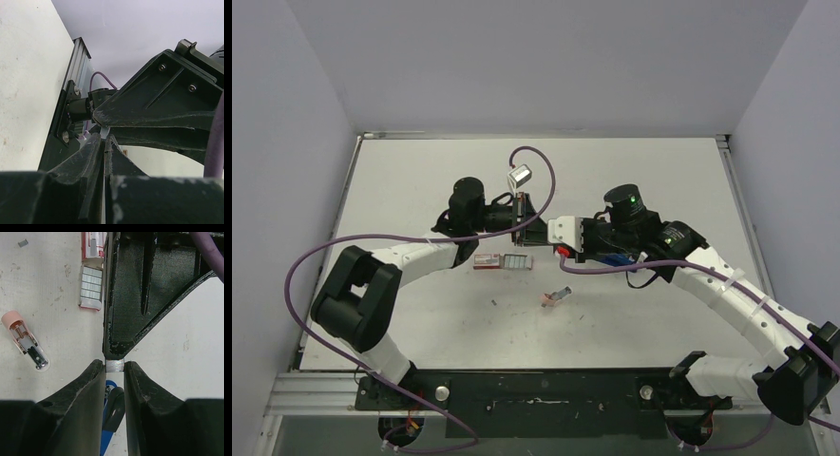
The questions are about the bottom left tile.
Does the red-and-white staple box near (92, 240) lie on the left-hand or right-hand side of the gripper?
left
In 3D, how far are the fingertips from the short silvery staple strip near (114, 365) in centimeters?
About 1.2 cm.
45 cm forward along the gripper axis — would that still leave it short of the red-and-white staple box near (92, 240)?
No.
